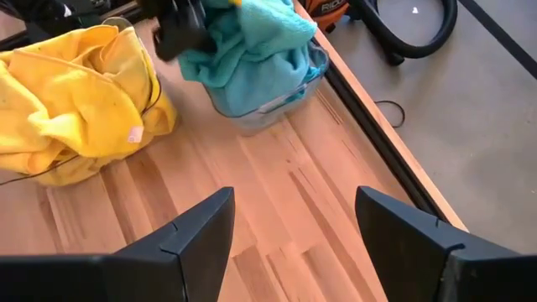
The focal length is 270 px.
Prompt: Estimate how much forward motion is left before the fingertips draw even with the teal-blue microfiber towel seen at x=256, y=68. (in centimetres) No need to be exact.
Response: Around 28cm

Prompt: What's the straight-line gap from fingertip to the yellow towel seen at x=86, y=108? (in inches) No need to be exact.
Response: Around 14in

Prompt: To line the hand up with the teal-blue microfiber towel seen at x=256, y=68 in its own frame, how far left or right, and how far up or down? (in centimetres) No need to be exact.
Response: Left 3cm, then up 3cm

